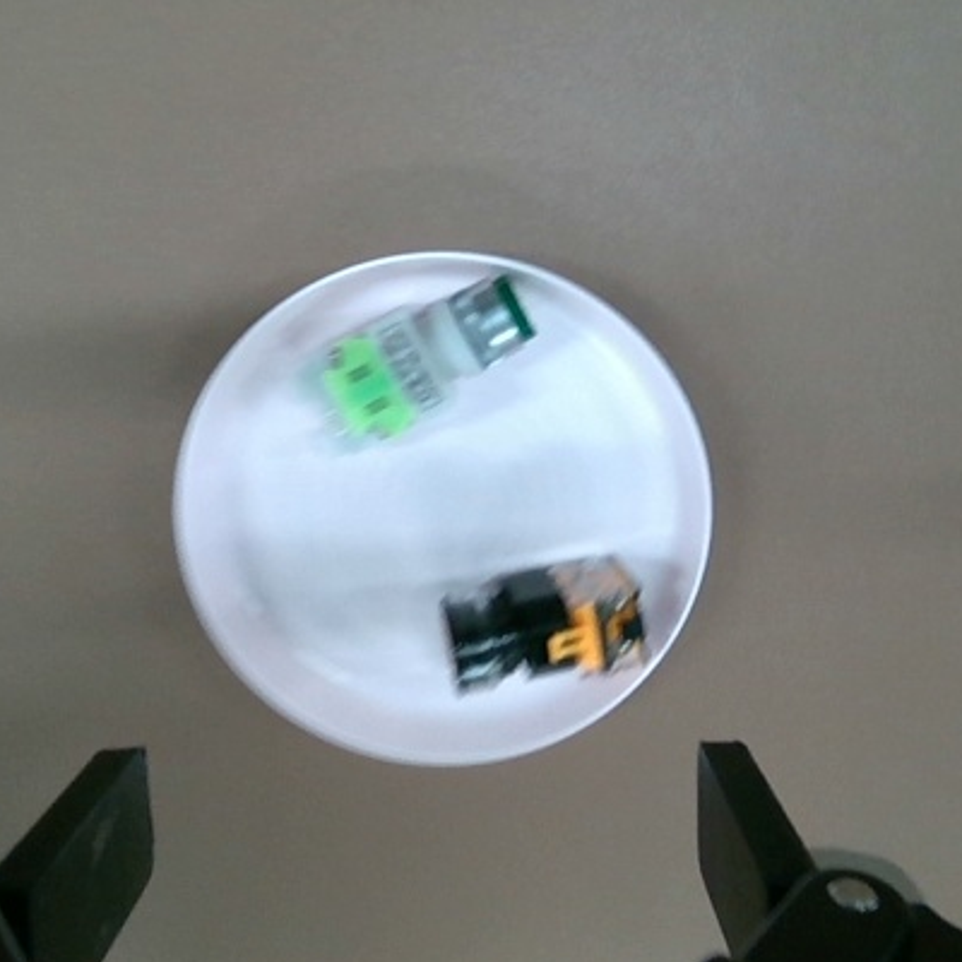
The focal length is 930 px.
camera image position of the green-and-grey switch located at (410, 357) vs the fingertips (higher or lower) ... higher
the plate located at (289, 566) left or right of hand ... left
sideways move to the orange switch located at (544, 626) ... right 3 centimetres
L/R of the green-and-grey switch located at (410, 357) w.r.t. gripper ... left
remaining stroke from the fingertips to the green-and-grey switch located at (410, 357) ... 14 centimetres
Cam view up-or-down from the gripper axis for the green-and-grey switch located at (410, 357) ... up
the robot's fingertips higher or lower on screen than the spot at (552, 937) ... higher
